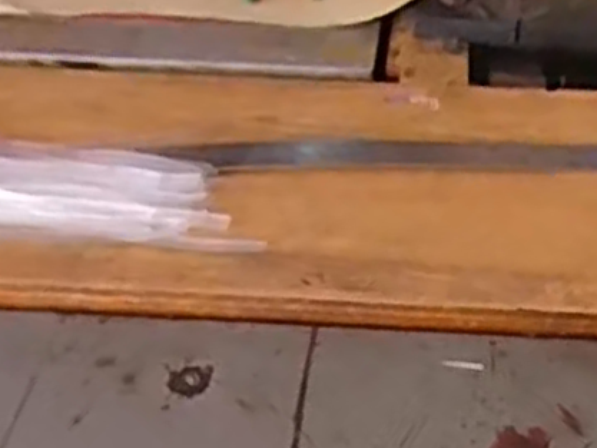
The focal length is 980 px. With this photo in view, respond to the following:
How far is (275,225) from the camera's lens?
55.3 cm

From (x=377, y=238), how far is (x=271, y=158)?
0.10 meters

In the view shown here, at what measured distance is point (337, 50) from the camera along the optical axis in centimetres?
70.3

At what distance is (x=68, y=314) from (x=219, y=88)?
21.2 centimetres

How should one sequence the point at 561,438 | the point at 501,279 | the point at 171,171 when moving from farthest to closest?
1. the point at 171,171
2. the point at 501,279
3. the point at 561,438

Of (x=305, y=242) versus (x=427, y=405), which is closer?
(x=427, y=405)

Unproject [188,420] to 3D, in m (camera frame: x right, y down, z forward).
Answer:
(-0.053, 0.094, 0.467)

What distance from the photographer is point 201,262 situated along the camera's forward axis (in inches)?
21.10

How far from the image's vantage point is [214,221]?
0.56 m

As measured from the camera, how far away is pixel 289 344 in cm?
50.3

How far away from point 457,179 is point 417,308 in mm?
111

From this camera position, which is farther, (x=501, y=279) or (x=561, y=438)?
(x=501, y=279)

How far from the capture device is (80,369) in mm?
496

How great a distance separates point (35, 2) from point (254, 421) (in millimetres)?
484

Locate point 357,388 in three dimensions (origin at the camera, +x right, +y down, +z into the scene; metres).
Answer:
(0.029, 0.081, 0.474)

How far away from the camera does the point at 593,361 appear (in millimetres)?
482

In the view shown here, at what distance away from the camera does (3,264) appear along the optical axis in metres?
0.55

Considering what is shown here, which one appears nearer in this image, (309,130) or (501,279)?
(501,279)

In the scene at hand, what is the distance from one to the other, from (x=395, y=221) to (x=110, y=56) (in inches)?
10.58

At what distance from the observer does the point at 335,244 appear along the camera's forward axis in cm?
54.6

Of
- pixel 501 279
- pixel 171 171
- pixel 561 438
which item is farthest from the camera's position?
pixel 171 171

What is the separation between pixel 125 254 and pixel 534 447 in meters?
0.25

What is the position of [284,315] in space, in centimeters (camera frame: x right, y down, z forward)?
(-0.7, 4.8, 51.4)
